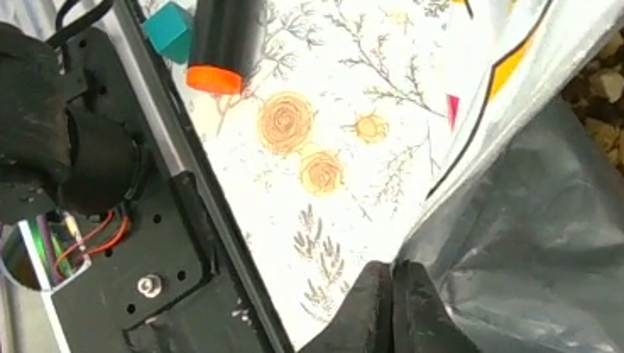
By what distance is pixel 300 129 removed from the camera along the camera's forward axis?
1.454 ft

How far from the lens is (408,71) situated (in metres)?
0.420

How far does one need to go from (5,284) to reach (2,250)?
0.024 m

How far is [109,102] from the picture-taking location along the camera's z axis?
1.618 feet

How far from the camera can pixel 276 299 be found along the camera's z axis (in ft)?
1.405

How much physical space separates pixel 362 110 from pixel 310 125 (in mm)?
34

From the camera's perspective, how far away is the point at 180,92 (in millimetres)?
484

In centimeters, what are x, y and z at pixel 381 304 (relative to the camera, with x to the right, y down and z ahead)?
(1.1, 2.1, 11.6)

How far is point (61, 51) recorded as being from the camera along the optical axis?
1.696 ft

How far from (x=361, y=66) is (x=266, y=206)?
0.101 metres

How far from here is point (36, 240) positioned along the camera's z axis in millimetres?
511

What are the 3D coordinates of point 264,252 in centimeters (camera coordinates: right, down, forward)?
(-2.6, 4.5, 43.8)

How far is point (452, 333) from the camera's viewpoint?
0.100 m

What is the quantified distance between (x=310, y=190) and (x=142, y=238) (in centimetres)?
11.1

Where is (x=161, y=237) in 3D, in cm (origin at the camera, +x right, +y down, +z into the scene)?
(-9.0, 3.7, 45.9)

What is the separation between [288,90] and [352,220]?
0.092m

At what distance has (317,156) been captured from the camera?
1.426ft
